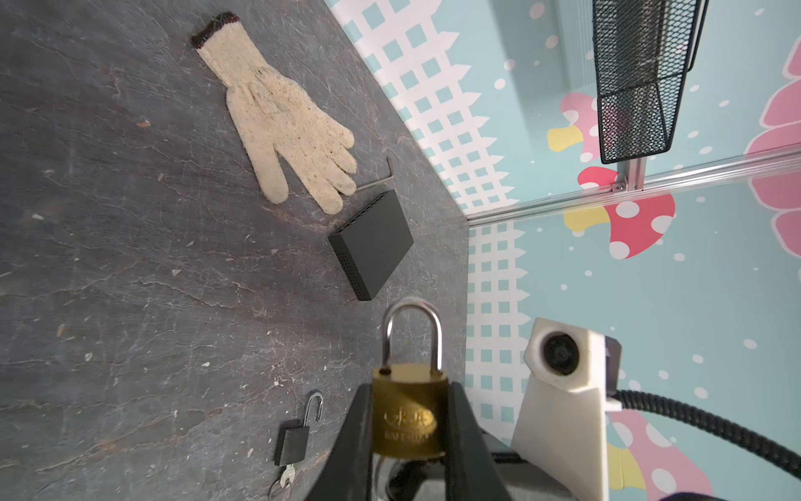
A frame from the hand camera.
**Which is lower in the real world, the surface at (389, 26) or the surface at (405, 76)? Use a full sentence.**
Of the surface at (389, 26) and the surface at (405, 76), the surface at (405, 76) is lower.

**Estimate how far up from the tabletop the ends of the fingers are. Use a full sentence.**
The fingertips are 22 centimetres off the tabletop.

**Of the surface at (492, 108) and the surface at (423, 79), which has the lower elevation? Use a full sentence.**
The one that's lower is the surface at (423, 79).

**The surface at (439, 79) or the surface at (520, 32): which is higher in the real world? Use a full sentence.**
The one that's higher is the surface at (520, 32).

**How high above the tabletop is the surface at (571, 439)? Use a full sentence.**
Measured up from the tabletop, the surface at (571, 439) is at 26 centimetres.

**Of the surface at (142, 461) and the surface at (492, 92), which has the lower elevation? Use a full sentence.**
Of the surface at (142, 461) and the surface at (492, 92), the surface at (142, 461) is lower.

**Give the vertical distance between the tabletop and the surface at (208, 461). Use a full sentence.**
The surface at (208, 461) is 0 centimetres above the tabletop.

